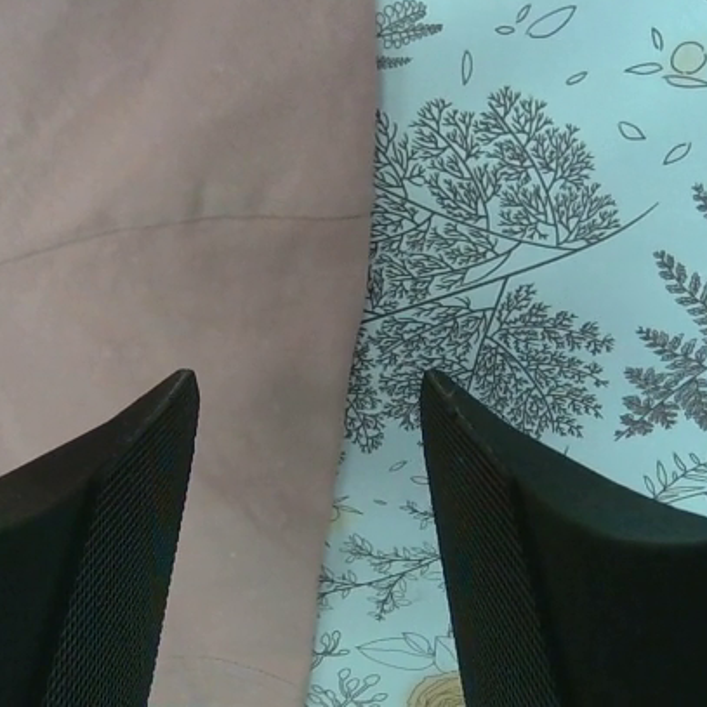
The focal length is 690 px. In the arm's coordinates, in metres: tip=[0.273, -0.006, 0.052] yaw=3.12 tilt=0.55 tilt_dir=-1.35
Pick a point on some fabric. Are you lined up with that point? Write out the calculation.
Fabric: at (66, 106)
Spot straight below the gripper: (332, 314)
Error right in the picture ~ -0.071 m
Error up in the picture ~ 0.055 m
Picture right, in the arm's axes = (cos(yaw), sin(yaw)) = (cos(3.12), sin(3.12)) = (-1.000, 0.022)
Picture up, in the arm's axes = (-sin(yaw), cos(yaw)) = (-0.022, -1.000)
Move = error right * picture right + error up * picture up = -0.071 * (-1.000, 0.022) + 0.055 * (-0.022, -1.000) = (0.070, -0.057) m
Target = tip + move = (0.273, -0.006) + (0.070, -0.057) = (0.343, -0.063) m
Distance to move = sqrt(0.070**2 + (-0.057)**2) = 0.090 m
Lined up (within 0.02 m)? 0.090 >= 0.02, so no
